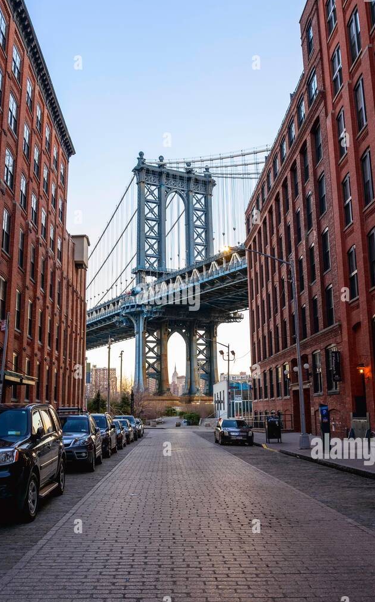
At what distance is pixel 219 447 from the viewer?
27177mm

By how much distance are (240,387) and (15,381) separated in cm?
5454

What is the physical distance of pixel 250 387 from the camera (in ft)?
200

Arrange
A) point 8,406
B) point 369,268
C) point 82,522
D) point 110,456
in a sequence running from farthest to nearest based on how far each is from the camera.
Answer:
point 369,268 > point 110,456 > point 8,406 > point 82,522

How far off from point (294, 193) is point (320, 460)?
24.8 m

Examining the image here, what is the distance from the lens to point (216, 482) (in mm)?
12779

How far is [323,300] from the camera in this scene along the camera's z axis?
31.8m

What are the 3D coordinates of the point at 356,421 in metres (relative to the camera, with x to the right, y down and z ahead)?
(7.30, 5.20, 24.51)

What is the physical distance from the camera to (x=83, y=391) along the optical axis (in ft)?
181

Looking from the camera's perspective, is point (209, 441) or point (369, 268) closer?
point (369, 268)

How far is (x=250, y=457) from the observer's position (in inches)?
797

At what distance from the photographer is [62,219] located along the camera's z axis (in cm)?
4521

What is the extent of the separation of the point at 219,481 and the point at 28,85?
29.7 metres

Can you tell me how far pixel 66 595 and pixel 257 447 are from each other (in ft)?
75.8

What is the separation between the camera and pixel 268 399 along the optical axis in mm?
47048

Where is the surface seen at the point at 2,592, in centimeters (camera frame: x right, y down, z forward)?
(-165, 258, 486)

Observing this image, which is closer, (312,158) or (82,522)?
(82,522)

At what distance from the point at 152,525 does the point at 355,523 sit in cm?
287

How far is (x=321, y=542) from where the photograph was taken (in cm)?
677

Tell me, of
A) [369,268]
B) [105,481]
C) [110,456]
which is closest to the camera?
[105,481]

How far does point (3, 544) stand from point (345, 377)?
2267 centimetres

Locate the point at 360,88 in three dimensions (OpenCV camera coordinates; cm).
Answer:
(800, -983, 2687)
